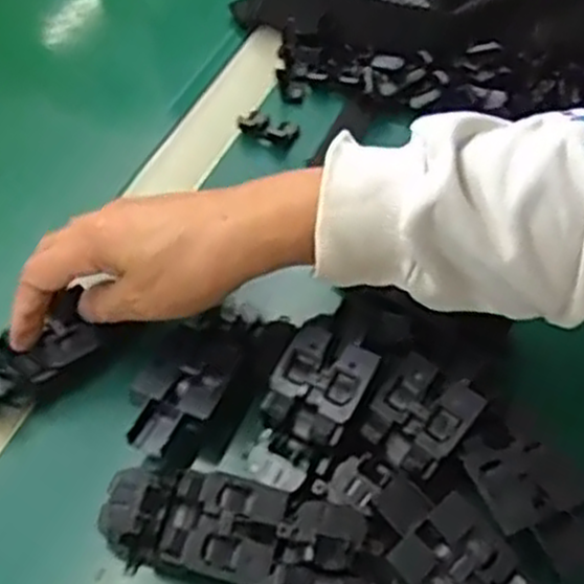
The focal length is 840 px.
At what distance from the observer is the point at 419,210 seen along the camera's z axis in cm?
34.8

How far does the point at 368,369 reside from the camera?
41.6 centimetres

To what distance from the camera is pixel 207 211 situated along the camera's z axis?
1.259 feet

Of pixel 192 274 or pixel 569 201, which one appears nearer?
pixel 569 201

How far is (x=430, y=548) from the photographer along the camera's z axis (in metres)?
0.381

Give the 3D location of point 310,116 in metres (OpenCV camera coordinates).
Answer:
(0.013, -0.120, 0.564)

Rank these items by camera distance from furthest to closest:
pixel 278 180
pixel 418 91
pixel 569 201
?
1. pixel 418 91
2. pixel 278 180
3. pixel 569 201

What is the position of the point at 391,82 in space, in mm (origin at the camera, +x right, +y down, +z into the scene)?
(67, -140, 548)

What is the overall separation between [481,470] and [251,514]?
0.106 metres

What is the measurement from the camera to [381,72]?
55.3cm

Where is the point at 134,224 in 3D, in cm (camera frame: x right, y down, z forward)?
(-7.4, -3.2, 39.0)

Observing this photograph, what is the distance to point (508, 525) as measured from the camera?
387 mm

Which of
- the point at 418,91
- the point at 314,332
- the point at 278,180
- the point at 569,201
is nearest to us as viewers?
the point at 569,201

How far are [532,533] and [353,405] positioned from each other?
0.304ft

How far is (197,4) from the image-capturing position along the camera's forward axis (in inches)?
40.75

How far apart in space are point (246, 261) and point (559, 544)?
180 mm

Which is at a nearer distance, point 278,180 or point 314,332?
point 278,180

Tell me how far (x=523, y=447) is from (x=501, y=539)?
0.138 ft

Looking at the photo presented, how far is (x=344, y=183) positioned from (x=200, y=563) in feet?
0.574

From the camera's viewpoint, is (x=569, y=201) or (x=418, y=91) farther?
(x=418, y=91)

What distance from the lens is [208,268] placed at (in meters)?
0.380

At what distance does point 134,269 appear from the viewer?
38.8 centimetres
